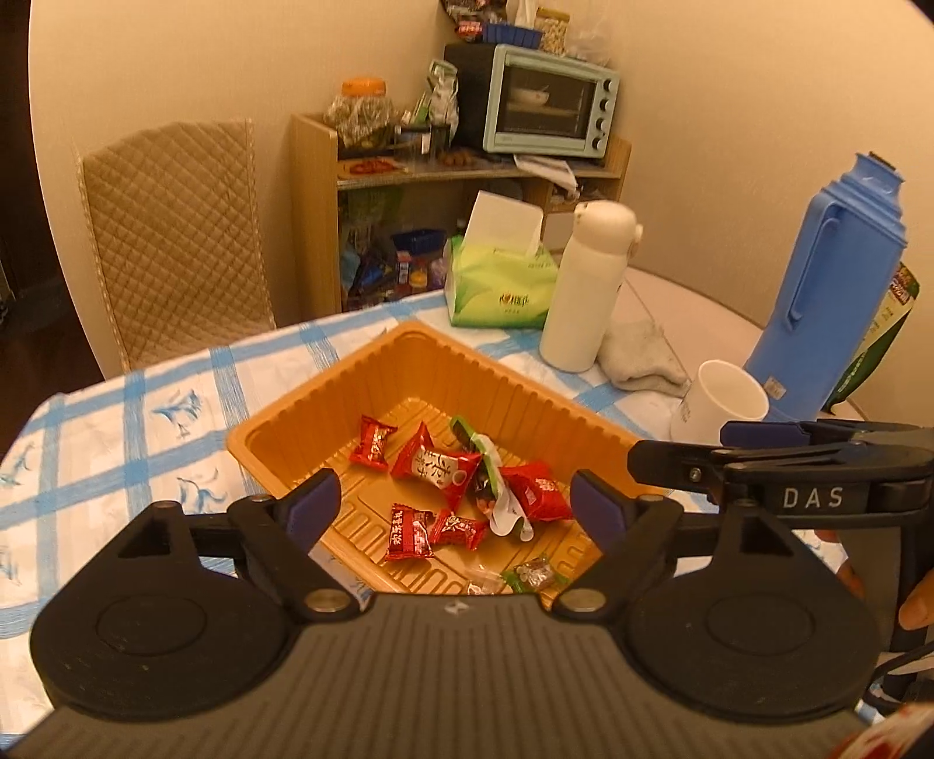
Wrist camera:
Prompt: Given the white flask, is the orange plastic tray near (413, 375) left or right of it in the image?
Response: left

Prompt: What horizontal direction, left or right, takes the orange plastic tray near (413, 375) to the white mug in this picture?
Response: right

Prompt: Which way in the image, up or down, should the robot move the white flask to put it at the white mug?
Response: down

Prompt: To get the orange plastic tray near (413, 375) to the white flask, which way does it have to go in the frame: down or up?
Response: up

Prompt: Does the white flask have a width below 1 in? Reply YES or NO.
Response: NO

